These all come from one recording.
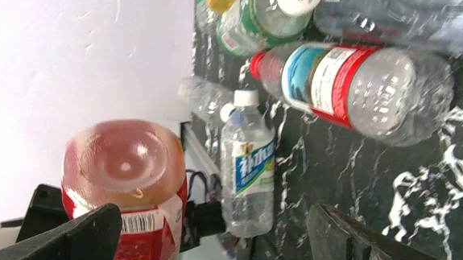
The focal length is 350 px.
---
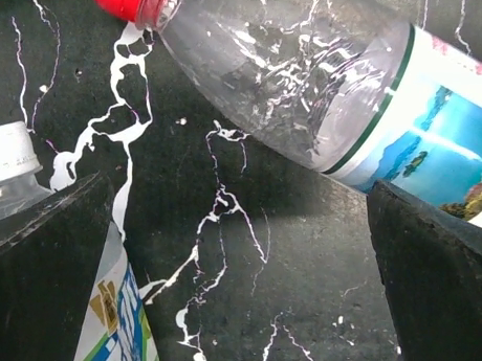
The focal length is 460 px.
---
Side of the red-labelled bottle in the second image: right.
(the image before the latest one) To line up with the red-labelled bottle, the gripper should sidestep left.
